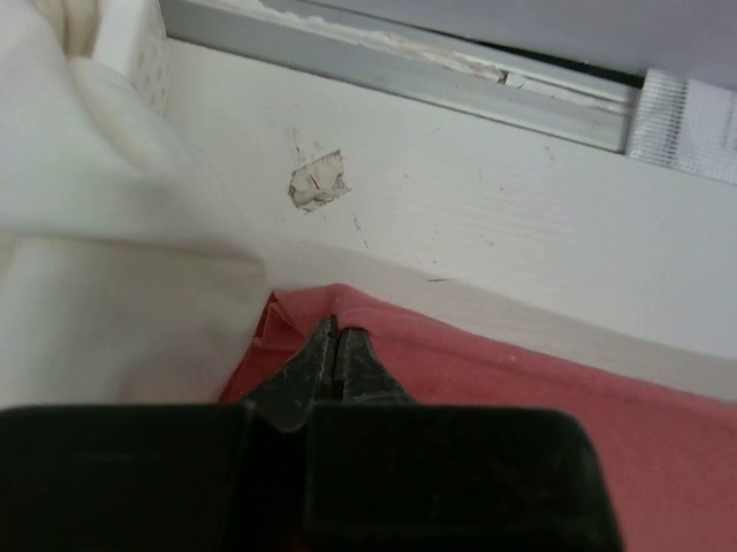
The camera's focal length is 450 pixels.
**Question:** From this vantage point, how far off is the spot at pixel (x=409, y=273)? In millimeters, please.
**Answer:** 204 mm.

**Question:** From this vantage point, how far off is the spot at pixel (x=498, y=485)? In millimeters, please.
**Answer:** 31 mm.

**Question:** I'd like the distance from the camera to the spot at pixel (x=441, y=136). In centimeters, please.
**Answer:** 21.5 cm.

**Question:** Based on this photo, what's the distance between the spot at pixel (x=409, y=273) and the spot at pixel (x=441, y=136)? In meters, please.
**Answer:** 0.068 m.

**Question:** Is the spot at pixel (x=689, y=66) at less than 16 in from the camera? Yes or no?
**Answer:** Yes.

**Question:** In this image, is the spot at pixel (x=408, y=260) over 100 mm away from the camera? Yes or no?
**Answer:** Yes.

